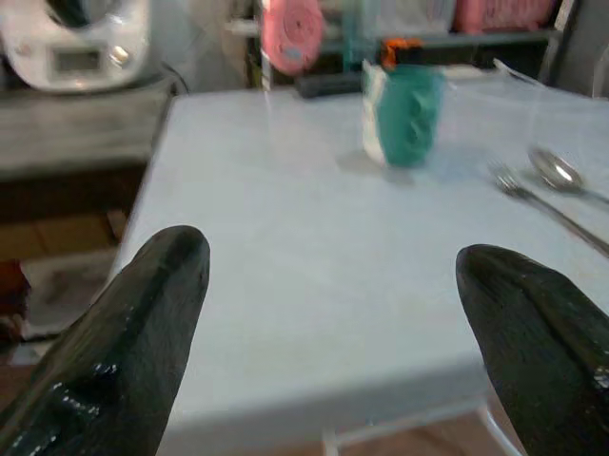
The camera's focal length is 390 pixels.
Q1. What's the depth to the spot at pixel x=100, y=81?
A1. 80.3 cm

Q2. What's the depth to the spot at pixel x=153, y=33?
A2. 87.6 cm

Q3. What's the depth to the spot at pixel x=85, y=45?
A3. 81.1 cm

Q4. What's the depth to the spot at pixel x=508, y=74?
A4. 83.9 cm

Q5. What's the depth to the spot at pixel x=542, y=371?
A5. 6.8 cm

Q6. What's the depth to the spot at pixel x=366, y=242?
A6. 29.7 cm

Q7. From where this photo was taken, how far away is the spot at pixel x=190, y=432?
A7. 17.8 cm

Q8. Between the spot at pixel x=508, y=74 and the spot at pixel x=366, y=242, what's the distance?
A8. 75.3 cm

